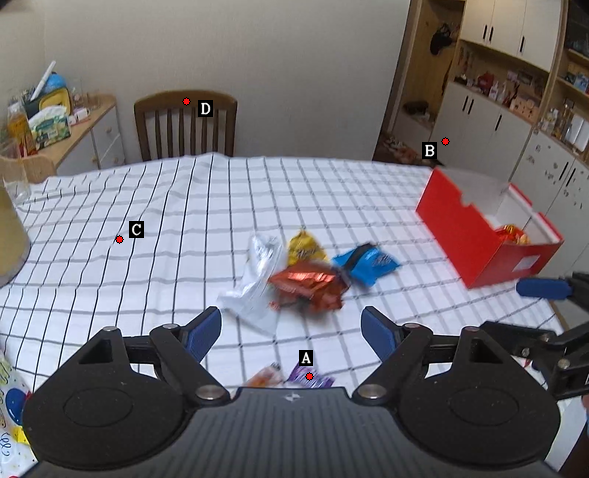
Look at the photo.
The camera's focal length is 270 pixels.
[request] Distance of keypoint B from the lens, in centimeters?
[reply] 213.7
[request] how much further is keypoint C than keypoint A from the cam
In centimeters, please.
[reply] 10.4
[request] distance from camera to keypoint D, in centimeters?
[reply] 93.0
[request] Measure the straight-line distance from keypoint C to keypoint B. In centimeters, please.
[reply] 263.4
